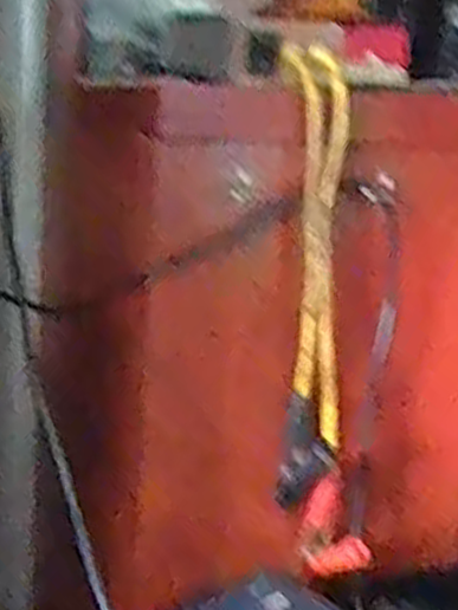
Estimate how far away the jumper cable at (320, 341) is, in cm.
65.5
